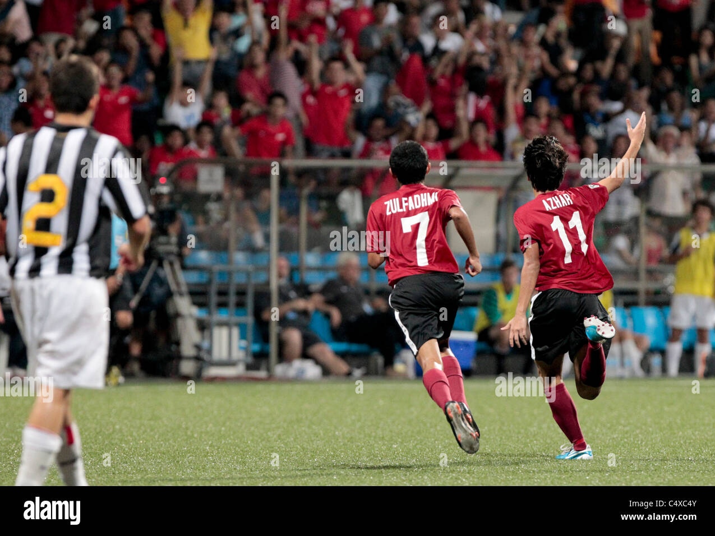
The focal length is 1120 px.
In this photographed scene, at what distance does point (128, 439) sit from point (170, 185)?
613 cm

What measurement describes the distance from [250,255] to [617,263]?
4708 millimetres

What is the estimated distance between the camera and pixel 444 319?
6663 millimetres

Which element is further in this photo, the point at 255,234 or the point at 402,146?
the point at 255,234

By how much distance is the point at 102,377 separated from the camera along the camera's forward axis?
4561mm

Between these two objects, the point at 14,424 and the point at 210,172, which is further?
the point at 210,172

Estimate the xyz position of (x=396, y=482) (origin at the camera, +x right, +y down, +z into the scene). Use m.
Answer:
(0.19, 1.04, 5.47)

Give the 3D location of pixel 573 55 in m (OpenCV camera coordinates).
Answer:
(3.48, -3.43, 18.12)

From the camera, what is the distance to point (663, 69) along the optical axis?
58.7 feet

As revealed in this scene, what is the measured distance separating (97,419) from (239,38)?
8437 mm

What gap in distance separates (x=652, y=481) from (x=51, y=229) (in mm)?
3058

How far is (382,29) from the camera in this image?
16499 mm

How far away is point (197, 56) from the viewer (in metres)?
15.5

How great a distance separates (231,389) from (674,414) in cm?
495

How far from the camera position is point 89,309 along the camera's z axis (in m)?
4.48

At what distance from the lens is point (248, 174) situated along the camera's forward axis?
13.6 m

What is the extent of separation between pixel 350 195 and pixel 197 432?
6.16 metres

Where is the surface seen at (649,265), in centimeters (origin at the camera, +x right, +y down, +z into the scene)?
(379, -3, 1456)

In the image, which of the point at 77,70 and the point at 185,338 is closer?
the point at 77,70

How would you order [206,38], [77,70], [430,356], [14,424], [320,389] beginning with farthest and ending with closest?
[206,38] → [320,389] → [14,424] → [430,356] → [77,70]

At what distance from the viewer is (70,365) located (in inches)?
174

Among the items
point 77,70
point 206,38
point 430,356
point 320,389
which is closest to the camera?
point 77,70

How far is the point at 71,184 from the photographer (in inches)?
178
